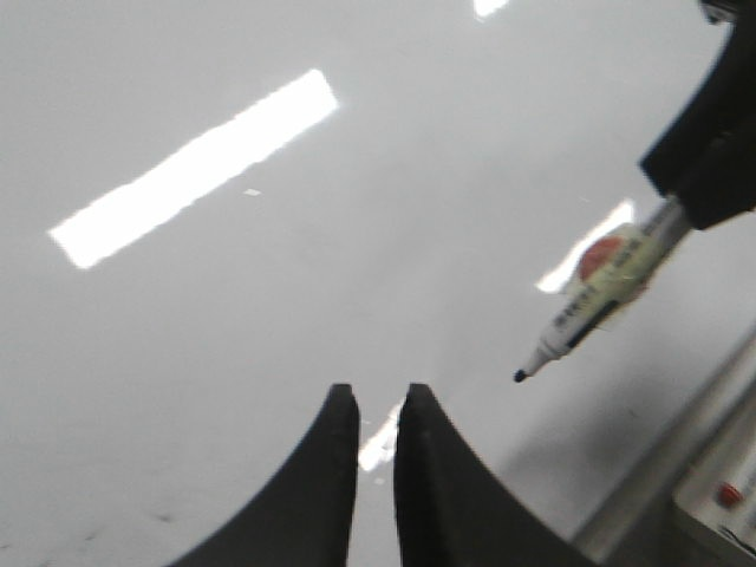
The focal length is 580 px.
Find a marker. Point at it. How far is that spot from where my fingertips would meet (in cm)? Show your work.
Where the fingertips would meet: pixel (376, 425), depth: about 11.6 cm
Marker: pixel (618, 266), depth: about 22.3 cm
Ahead = object depth - fingertip depth = 22.3 - 11.6 = 10.7 cm
Right of the fingertips: about 9.2 cm
Down from the fingertips: about -3.1 cm
Total distance = sqrt(ahead^2 + right^2 + down^2) = sqrt(10.7^2 + 9.2^2 + (-3.1)^2) = 14.4 cm
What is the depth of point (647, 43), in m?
0.464
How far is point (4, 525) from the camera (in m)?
0.246
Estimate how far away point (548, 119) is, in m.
0.408
